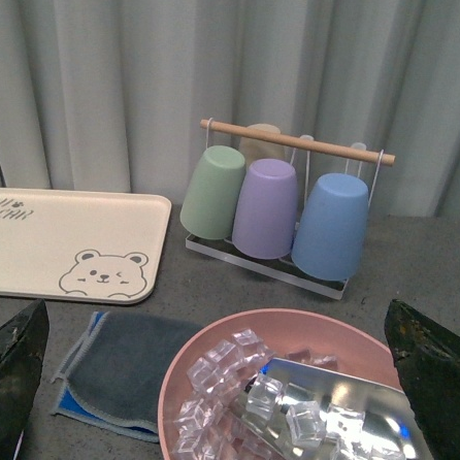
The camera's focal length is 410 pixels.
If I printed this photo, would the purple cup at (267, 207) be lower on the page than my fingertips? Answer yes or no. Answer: No.
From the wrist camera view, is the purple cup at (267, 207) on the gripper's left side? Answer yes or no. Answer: no
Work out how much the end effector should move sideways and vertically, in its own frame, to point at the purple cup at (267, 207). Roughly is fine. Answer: 4 in right and 6 in down.
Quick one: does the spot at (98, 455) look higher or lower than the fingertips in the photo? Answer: Lower.
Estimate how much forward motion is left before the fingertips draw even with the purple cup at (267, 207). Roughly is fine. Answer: Approx. 13 in.
